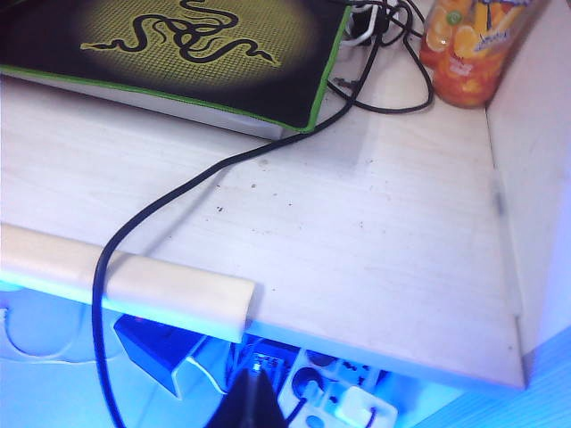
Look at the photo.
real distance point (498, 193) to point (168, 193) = 28.5 cm
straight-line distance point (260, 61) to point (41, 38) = 17.7 cm
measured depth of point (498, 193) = 36.4 cm
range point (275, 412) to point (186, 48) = 32.5 cm
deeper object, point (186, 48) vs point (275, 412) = point (186, 48)
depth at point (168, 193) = 31.6 cm
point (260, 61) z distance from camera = 34.0 cm
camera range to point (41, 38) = 32.8 cm
